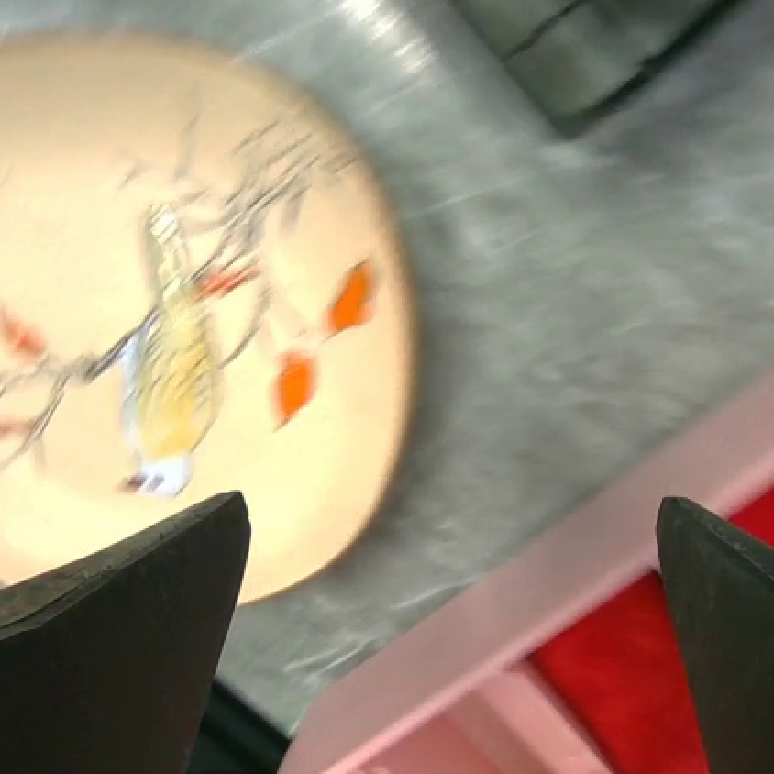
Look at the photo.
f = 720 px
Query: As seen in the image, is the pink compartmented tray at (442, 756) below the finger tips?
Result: yes
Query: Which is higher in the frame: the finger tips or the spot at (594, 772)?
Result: the finger tips
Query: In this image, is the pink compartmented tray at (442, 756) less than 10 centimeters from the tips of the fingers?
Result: no
